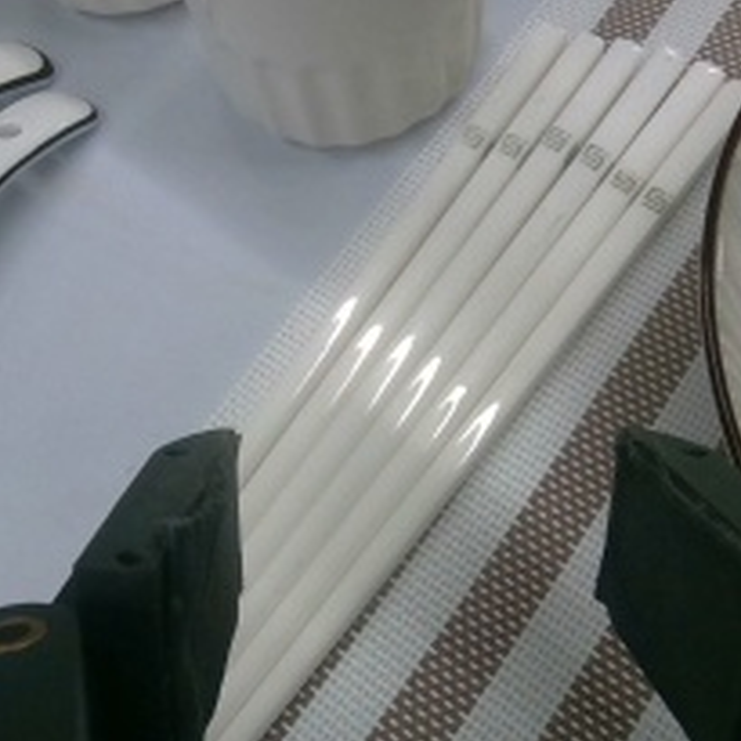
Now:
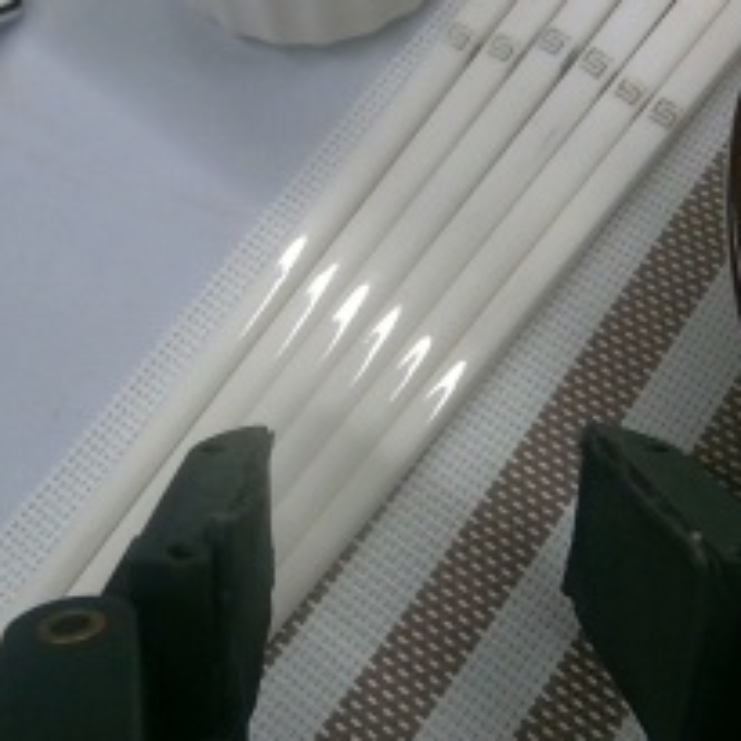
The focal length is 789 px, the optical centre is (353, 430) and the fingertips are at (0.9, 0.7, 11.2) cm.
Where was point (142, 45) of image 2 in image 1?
[201, 148]
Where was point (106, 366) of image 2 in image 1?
[179, 421]
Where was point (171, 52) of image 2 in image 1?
[226, 154]
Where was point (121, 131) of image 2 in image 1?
[185, 223]
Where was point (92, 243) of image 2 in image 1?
[162, 319]
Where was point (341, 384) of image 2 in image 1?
[389, 426]
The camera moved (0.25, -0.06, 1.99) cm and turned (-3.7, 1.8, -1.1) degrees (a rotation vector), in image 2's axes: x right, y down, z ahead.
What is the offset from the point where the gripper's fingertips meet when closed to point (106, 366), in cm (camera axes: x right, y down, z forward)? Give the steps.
Same point in image 1: (179, 421)
Lens distortion: small
With the camera's turn undone = (179, 421) rotated by (3.7, -1.8, 1.1) degrees = (153, 366)
Shift in x = 153 - 106 = 47 px
Pixels from centre = 153 - 353 = -200 px
Depth = (focal length * move right - pixels from centre * move ahead) / shift = (789 * 0.25 - (-200) * 1.99) / 47 = (197.25 - (-398)) / 47 = 595.25 / 47 = 12.7 cm
Right of the camera = (x - centre x) * depth / focal length = (106 - 353) * 12.7 / 789 = -4.0 cm
Down from the camera = (y - centre y) * depth / focal length = (366 - 430) * 12.7 / 789 = -1.0 cm
From the fingertips = (right, down, depth) - fingertips = (-4.0, -1.0, 12.7) - (0.9, 0.7, 11.2) = (-4.9, -1.7, 1.5) cm
Is that point where the fingertips would close? no
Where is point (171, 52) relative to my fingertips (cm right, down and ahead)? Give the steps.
Same point in image 1: (226, 154)
Lens distortion: small
With the camera's turn undone = (226, 154) rotated by (3.7, -1.8, 1.1) degrees = (203, 91)
Shift in y = 91 - 52 = 39 px
Pixels from centre = 91 - 430 = -339 px
Depth = (focal length * move down - pixels from centre * move ahead) / shift = (789 * (-0.06) - (-339) * 1.99) / 39 = (-47.34 - (-674.61)) / 39 = 627.27 / 39 = 16.1 cm
Right of the camera = (x - centre x) * depth / focal length = (171 - 353) * 16.1 / 789 = -3.7 cm
Down from the camera = (y - centre y) * depth / focal length = (52 - 430) * 16.1 / 789 = -7.7 cm
From the fingertips = (right, down, depth) - fingertips = (-3.7, -7.7, 16.1) - (0.9, 0.7, 11.2) = (-4.6, -8.4, 4.9) cm
Is that point where the fingertips would close? no
